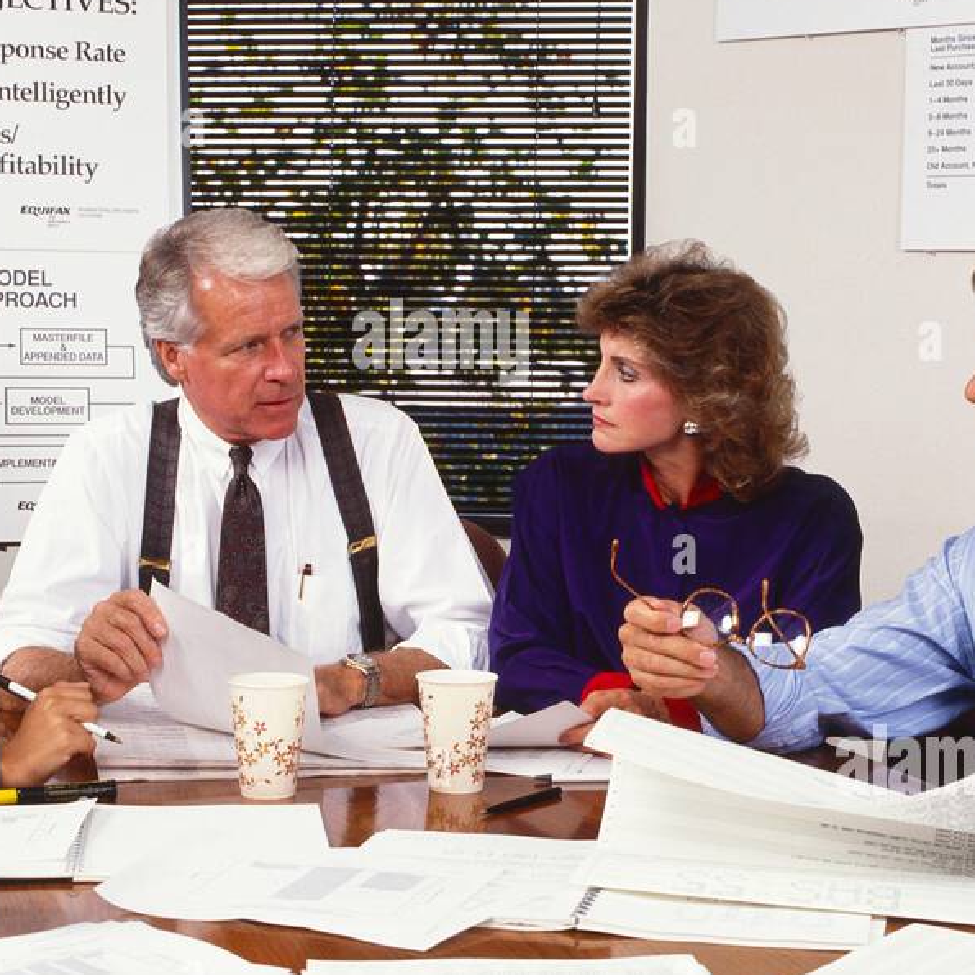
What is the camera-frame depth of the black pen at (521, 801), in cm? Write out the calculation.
Edges: (483, 813), (563, 787)
True size across the line of sight ≈ 8.0 cm
Apparent size = √((563 − 483)² + (813 − 787)²) = 84 px
Focal length ≈ 1800 px
Depth = focal length × true size / apparent size = 1800 × 8.0 / 84 = 171.4 cm
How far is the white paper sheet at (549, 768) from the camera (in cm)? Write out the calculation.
Edges: (487, 757), (611, 776)
True size across the line of sight ≈ 13.3 cm
Apparent size = √((611 − 487)² + (776 − 757)²) = 125 px
Depth = focal length × true size / apparent size = 1800 × 13.3 / 125 = 191.5 cm
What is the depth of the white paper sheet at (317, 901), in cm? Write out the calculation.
Edges: (126, 870), (487, 916)
True size across the line of sight ≈ 28.0 cm
Apparent size = √((487 − 126)² + (916 − 870)²) = 364 px
Depth = focal length × true size / apparent size = 1800 × 28.0 / 364 = 138.5 cm
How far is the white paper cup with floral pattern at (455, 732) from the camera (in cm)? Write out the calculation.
Edges: (455, 670), (455, 796)
True size across the line of sight ≈ 12.2 cm
Apparent size = 796 − 670 = 126 px
Depth = focal length × true size / apparent size = 1800 × 12.2 / 126 = 174.3 cm
